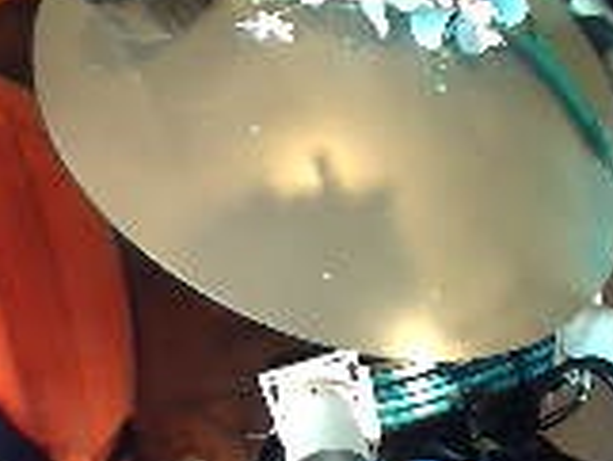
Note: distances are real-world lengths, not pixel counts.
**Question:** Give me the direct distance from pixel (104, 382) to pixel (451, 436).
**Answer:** 0.955 meters

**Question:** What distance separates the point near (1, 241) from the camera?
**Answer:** 0.430 meters

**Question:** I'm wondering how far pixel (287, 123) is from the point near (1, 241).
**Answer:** 0.694 meters

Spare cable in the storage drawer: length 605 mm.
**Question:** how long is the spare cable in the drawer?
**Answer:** The spare cable is 605 mm long.

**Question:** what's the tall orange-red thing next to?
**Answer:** the pale round surface

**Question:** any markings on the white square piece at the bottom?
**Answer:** Yes, it has small dark marks around its edges.

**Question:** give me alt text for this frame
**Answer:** A blurry wrist-camera view of a pale, rounded surface with an orange-red object to its left and gripper parts along the bottom.

